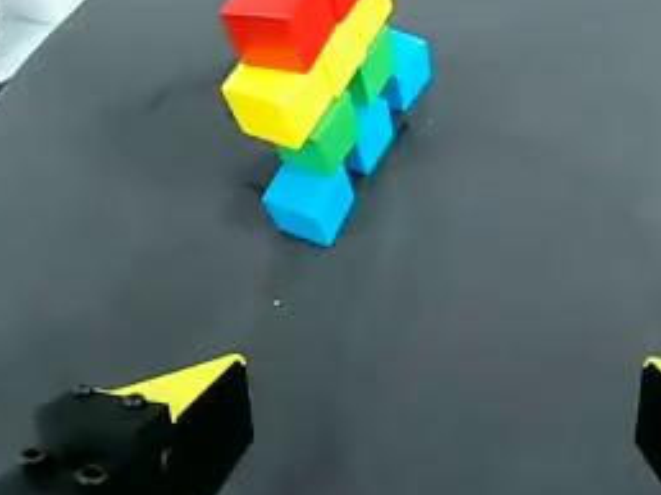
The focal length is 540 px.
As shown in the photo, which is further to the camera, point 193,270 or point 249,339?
point 193,270

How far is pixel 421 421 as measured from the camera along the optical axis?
0.720 feet

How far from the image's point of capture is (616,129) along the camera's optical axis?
0.846 ft

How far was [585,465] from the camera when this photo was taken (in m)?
0.193

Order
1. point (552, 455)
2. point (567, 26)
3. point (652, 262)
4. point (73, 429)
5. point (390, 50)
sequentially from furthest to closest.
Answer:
point (567, 26)
point (390, 50)
point (652, 262)
point (552, 455)
point (73, 429)

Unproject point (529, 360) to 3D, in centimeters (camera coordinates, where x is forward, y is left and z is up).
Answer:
(21.9, -8.4, -5.1)

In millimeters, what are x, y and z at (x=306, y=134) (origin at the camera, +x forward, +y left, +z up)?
(215, 10, 45)

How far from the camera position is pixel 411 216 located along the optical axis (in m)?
0.263

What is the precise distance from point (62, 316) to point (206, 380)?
22.9 centimetres

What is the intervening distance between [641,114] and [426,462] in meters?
0.218

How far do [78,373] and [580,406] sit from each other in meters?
0.247

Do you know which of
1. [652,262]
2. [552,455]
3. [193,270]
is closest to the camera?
[552,455]

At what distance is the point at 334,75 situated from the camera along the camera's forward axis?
0.218m

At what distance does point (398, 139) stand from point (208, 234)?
0.114m

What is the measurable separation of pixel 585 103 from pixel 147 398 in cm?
27.4

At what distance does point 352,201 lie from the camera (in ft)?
0.885

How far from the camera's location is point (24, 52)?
4.485 ft

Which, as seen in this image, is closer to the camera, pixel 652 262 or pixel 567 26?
pixel 652 262

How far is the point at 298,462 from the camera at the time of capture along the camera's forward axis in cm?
22.3

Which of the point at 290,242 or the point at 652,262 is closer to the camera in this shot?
the point at 652,262

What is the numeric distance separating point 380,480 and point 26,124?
351 mm

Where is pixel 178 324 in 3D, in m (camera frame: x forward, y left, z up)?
(0.265, 0.078, -0.040)

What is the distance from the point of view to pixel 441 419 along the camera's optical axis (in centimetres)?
21.8
